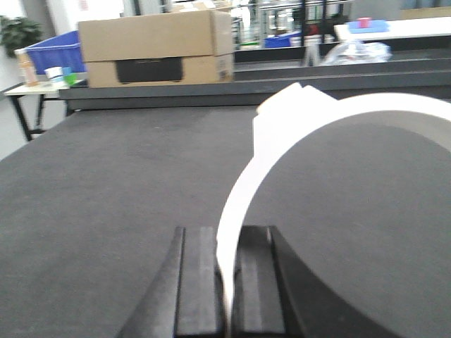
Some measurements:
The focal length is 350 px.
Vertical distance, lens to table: 371 mm
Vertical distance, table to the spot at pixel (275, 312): 304 mm
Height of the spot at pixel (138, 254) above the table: 0 mm
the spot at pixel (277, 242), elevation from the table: 300 mm
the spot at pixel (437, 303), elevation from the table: 0 mm
